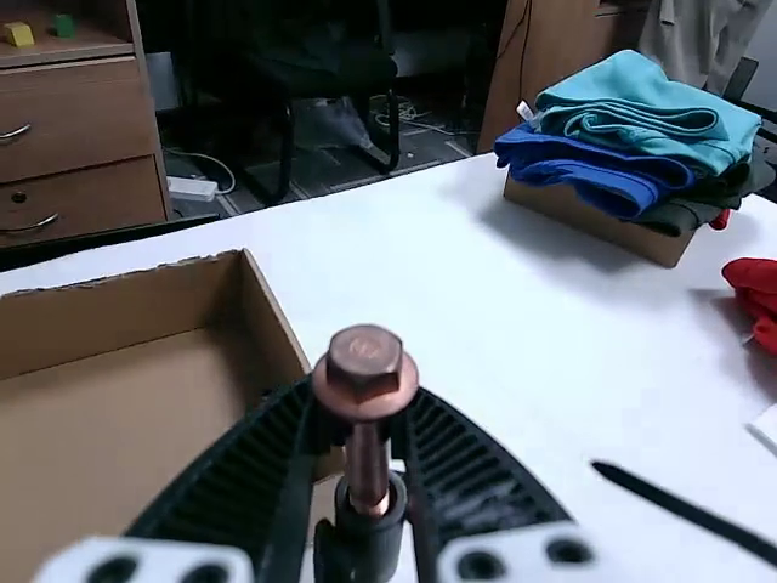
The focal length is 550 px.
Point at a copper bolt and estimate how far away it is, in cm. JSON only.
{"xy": [366, 379], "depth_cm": 10.9}
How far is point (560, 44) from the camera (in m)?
1.348
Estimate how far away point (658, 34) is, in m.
1.408
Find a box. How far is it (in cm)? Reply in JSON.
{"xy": [556, 203], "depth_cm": 42.4}
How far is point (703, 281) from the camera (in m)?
0.396
